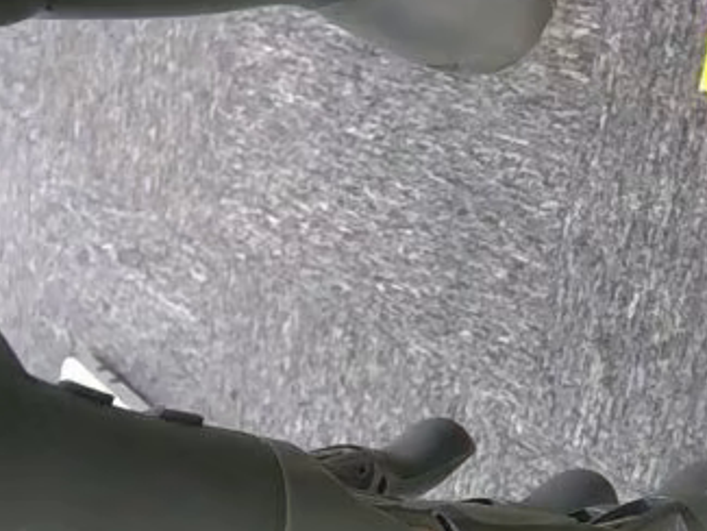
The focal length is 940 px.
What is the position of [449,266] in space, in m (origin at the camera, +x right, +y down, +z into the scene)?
(0.089, 0.001, 0.851)

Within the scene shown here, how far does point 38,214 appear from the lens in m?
1.503

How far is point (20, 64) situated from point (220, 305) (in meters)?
0.555

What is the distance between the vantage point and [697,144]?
2.095 feet

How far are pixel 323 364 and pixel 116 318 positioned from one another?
0.446m

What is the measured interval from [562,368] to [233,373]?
1.624ft

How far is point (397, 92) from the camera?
0.876 metres

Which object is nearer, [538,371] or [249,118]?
[538,371]

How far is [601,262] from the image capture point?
2.358 ft

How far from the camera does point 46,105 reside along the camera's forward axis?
4.677ft

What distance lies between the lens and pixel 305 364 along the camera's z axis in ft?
3.418

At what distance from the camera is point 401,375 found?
0.923 m

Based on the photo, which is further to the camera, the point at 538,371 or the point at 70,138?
the point at 70,138

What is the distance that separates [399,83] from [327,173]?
137 millimetres

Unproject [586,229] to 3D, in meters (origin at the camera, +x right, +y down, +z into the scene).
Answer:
(0.184, -0.029, 0.725)

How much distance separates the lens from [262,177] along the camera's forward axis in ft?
3.469

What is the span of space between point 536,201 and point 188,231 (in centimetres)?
54.2

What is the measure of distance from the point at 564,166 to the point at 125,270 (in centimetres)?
74.6

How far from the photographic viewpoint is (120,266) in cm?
133.0

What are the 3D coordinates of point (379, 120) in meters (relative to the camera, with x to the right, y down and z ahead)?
(0.028, -0.135, 0.898)
